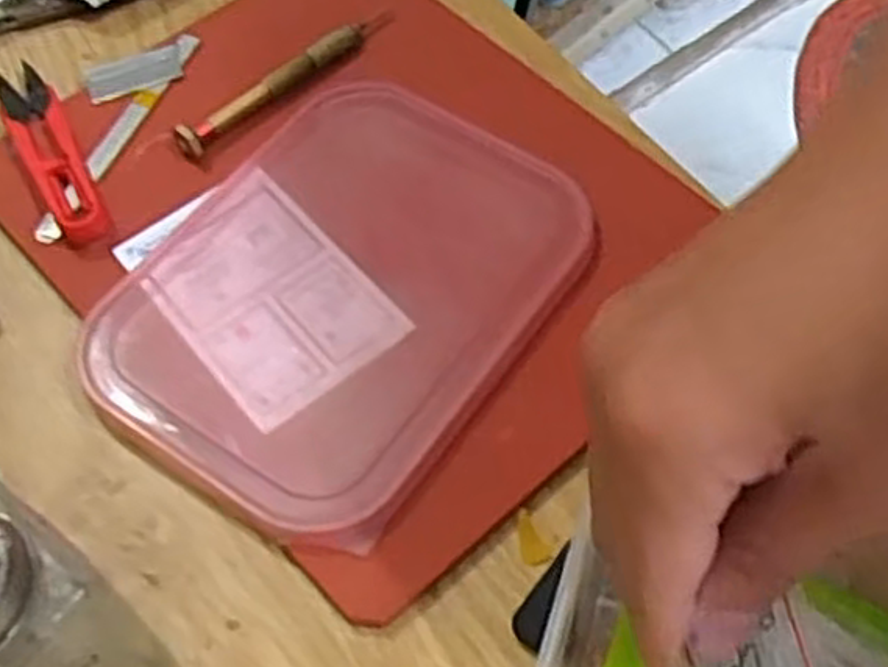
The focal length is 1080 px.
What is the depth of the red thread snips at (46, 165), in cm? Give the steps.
Edges: (22, 62), (100, 240)
Actual span parallel to the image plane ≈ 7.5 cm
Span in the image = √((100 − 22)² + (240 − 62)²) = 194 px
Distance from the camera = focal length × actual span / span in the image = 1080 × 7.5 / 194 = 41.8 cm
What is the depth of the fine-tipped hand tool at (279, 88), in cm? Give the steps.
Edges: (178, 147), (390, 19)
Actual span parallel to the image plane ≈ 9.9 cm
Span in the image = √((390 − 178)² + (147 − 19)²) = 248 px
Distance from the camera = focal length × actual span / span in the image = 1080 × 9.9 / 248 = 43.1 cm
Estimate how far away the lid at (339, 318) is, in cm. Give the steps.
Edges: (476, 126), (196, 488)
Actual span parallel to the image plane ≈ 16.4 cm
Span in the image = √((476 − 196)² + (488 − 126)²) = 458 px
Distance from the camera = focal length × actual span / span in the image = 1080 × 16.4 / 458 = 38.7 cm
